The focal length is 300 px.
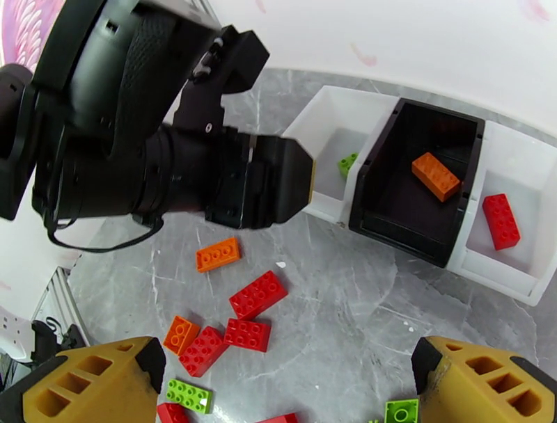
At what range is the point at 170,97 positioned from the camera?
0.325 ft

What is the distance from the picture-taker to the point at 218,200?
18.4 centimetres

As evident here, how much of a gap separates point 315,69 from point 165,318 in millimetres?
575

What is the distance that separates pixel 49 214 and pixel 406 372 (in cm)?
32.0

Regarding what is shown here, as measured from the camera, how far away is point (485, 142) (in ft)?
0.856

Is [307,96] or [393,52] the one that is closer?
[393,52]

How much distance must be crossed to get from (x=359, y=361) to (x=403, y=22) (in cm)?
50.7

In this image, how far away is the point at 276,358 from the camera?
29.8 centimetres

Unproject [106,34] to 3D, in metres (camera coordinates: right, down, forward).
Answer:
(-0.064, -0.064, 0.072)

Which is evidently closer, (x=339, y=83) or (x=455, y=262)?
(x=455, y=262)

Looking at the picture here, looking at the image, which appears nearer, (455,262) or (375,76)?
(455,262)

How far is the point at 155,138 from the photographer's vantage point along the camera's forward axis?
140mm

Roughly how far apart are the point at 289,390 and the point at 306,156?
24.2 centimetres

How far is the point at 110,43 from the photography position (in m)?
0.074

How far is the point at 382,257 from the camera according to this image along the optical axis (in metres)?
0.322

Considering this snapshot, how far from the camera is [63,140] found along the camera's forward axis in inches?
3.56

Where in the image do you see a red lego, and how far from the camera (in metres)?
(500, 220), 0.262 metres

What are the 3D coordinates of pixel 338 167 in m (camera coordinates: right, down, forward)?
(0.073, -0.063, 0.394)
